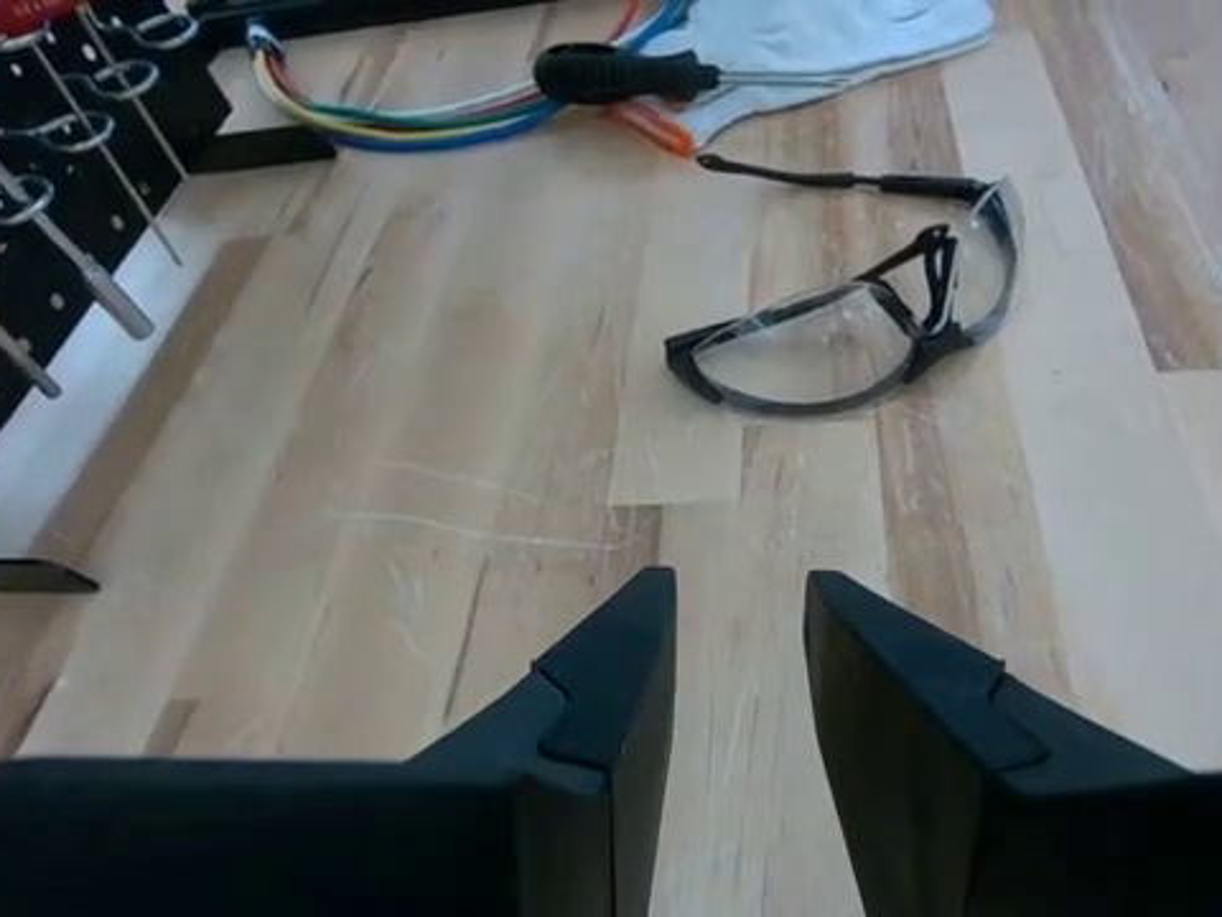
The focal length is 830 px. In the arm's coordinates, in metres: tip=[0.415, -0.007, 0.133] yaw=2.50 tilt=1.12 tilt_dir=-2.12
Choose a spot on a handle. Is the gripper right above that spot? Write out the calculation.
Handle: at (589, 75)
Where the gripper would land: (805, 892)
Gap right in the image ≈ -0.061 m
Gap up in the image ≈ 0.345 m
Image right, in the arm's axes = (cos(yaw), sin(yaw)) = (cos(2.50), sin(2.50)) = (-0.801, 0.598)
Image up, in the arm's axes = (-sin(yaw), cos(yaw)) = (-0.598, -0.801)
Move = gap right × image right + gap up × image up = -0.061 × (-0.801, 0.598) + 0.345 × (-0.598, -0.801) = (-0.157, -0.313) m
Target = tip + move = (0.415, -0.007) + (-0.157, -0.313) = (0.258, -0.320) m
Distance to move = √((-0.157)² + (-0.313)²) = 0.350 m
Lined up (within 0.02 m)? 0.350 ≥ 0.02, so no
